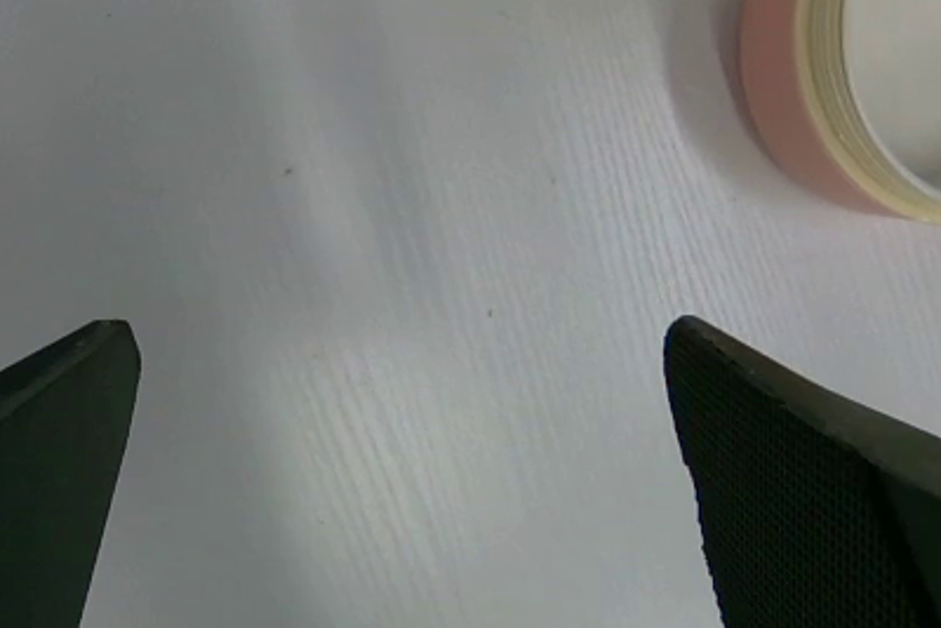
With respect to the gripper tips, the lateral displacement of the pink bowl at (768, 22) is 11.6 centimeters right.
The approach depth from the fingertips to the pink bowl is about 15.0 centimeters.
